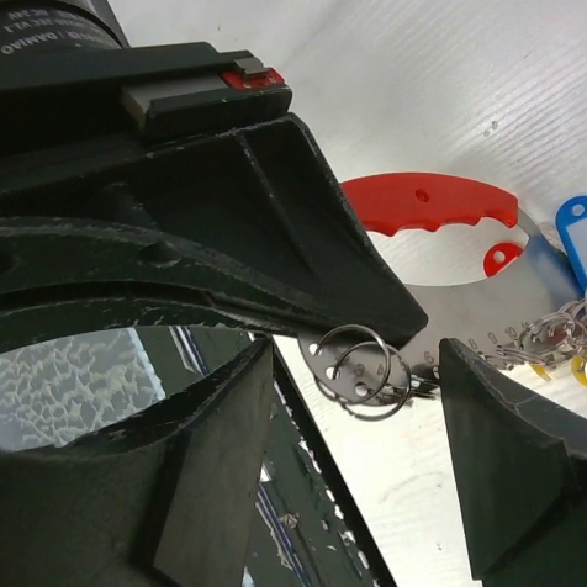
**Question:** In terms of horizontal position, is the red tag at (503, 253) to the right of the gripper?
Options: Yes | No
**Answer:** Yes

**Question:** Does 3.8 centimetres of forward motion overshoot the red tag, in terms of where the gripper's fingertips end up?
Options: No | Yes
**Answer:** No

